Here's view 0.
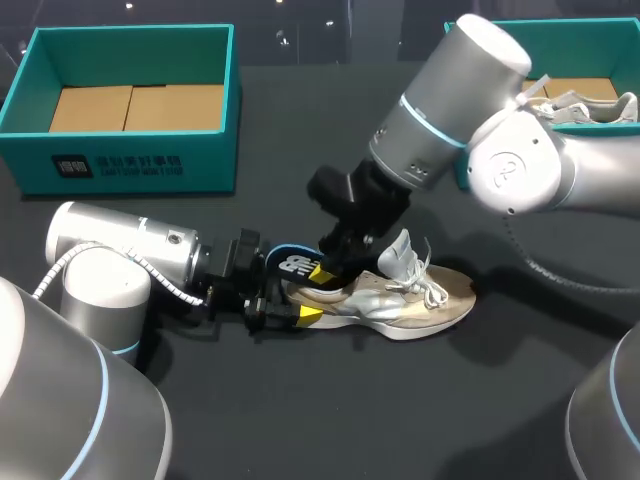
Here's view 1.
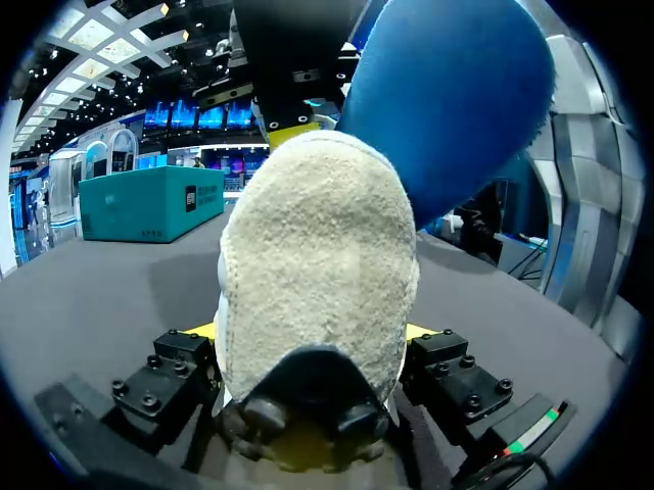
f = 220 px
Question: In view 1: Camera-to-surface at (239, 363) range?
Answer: approximately 5 cm

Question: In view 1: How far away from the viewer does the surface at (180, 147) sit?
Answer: approximately 436 cm

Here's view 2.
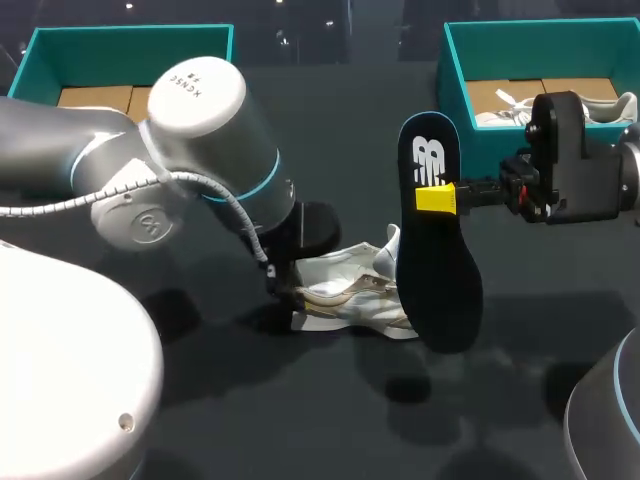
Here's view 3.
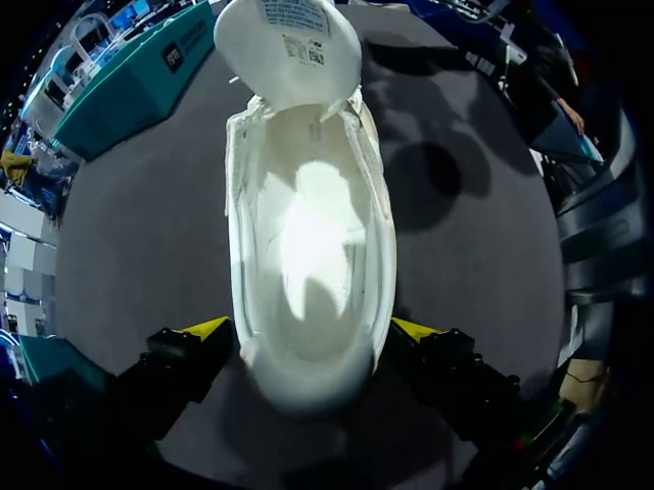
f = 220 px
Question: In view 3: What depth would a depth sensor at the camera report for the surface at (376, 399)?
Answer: approximately 15 cm

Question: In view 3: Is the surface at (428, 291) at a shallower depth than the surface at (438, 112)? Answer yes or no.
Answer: yes

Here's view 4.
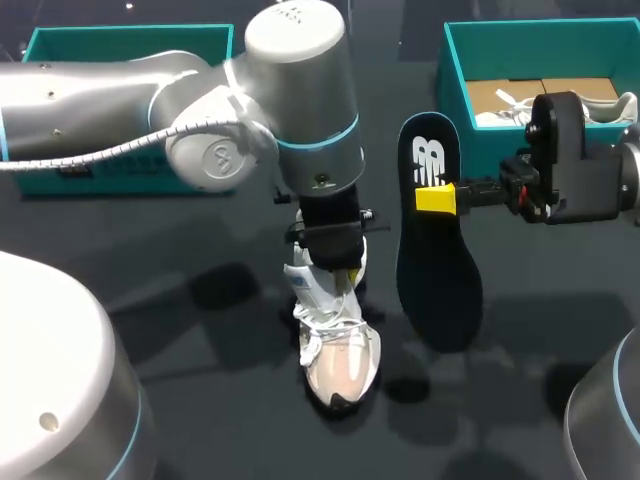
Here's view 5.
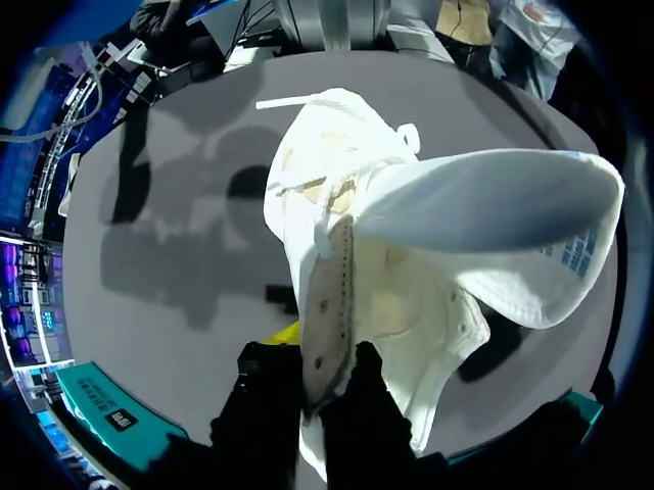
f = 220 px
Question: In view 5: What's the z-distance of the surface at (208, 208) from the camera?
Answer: approximately 22 cm

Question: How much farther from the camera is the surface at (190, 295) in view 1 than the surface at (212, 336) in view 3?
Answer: 11 cm

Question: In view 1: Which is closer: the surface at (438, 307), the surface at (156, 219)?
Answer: the surface at (438, 307)

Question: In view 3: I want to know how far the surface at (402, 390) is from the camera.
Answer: approximately 15 cm

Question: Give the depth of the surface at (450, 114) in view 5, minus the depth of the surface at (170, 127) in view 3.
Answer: -3 cm

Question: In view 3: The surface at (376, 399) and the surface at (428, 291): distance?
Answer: approximately 11 cm

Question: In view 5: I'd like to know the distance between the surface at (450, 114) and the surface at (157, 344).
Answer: approximately 50 cm

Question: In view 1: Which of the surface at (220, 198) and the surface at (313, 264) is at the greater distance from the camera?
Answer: the surface at (220, 198)

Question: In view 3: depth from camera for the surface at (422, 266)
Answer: approximately 17 cm

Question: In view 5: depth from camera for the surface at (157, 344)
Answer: approximately 22 cm

